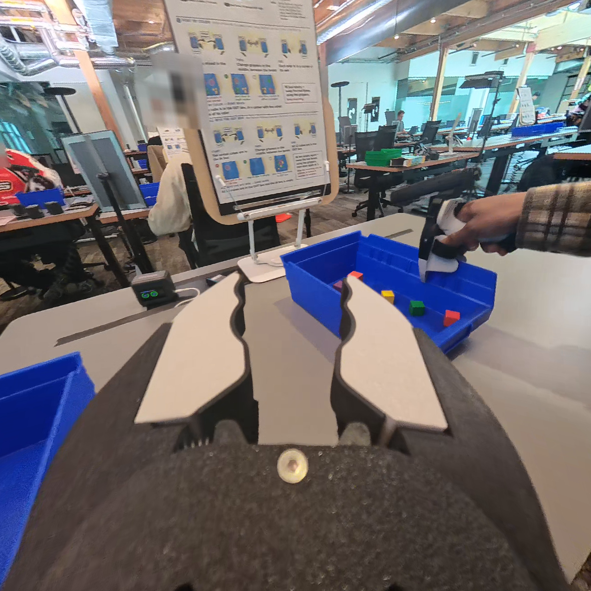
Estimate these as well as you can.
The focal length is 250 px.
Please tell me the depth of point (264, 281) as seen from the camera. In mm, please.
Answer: 603mm
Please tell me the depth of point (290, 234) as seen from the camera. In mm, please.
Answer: 3129mm
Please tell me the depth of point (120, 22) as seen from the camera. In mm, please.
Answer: 4176mm
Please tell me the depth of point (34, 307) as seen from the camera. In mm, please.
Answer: 2095mm
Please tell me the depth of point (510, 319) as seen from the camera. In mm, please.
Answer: 427mm
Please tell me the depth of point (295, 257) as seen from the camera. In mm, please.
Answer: 485mm
